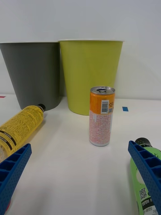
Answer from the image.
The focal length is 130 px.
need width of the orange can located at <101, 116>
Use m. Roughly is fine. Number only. 0.05
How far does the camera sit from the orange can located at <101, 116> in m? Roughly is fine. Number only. 0.27
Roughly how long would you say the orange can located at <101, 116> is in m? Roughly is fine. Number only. 0.14
